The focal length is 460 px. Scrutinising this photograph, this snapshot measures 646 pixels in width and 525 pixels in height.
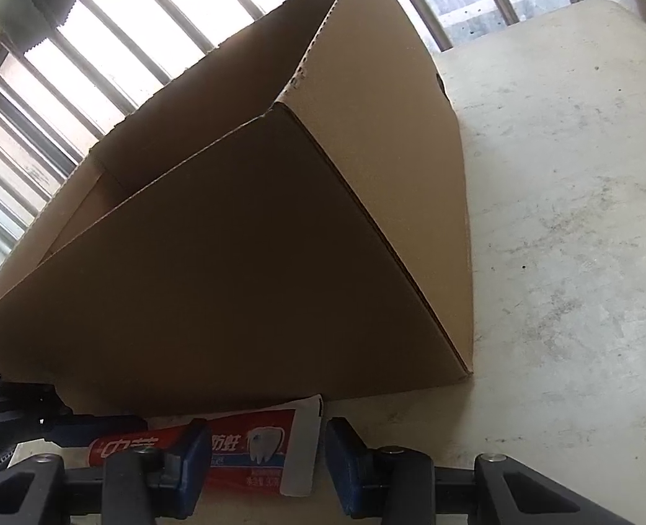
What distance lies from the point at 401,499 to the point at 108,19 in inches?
33.00

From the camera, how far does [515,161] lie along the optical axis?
0.631 feet

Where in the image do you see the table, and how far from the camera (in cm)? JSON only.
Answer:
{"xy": [614, 268], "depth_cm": 12.6}

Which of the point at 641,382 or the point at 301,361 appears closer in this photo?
the point at 641,382

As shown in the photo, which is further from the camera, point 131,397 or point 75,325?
point 131,397

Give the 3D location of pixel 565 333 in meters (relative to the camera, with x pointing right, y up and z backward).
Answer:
(0.073, -0.019, -0.123)

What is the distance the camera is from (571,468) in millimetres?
95

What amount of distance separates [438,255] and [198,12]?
2.315 feet

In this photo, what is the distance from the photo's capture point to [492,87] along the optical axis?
0.251m

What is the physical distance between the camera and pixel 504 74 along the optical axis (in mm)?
253

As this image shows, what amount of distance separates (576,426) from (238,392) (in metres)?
0.120

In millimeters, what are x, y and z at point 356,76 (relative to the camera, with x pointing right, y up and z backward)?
(10, 51, -120)

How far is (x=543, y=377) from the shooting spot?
0.118 m

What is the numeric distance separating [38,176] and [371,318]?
3.908ft

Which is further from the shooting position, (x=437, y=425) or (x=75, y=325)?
(x=75, y=325)

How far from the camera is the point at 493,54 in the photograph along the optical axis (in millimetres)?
281

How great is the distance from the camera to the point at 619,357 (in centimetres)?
10.7

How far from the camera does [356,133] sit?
0.364 ft
